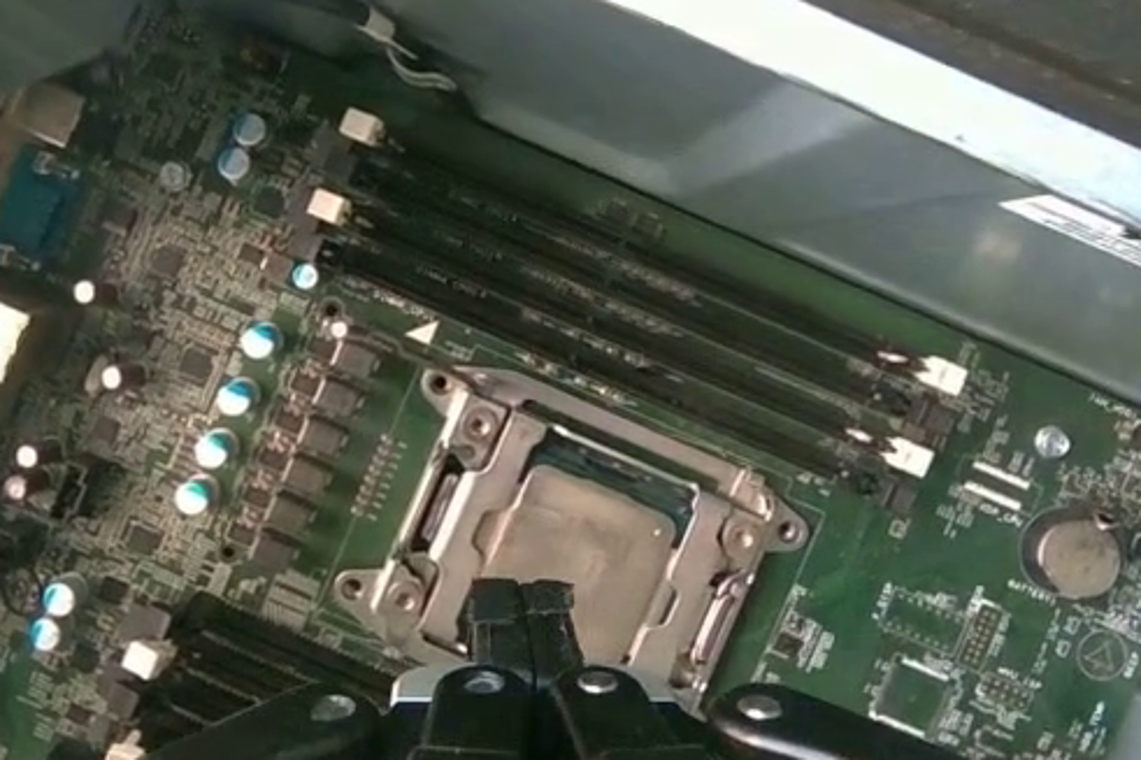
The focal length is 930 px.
**Find the true width of the coin battery at pixel x=1072, y=551. (in millimetres) Leave out the unit.**
24

**What depth does the camera see the coin battery at pixel x=1072, y=551 at (millimetres)? Leave out the unit.**
221

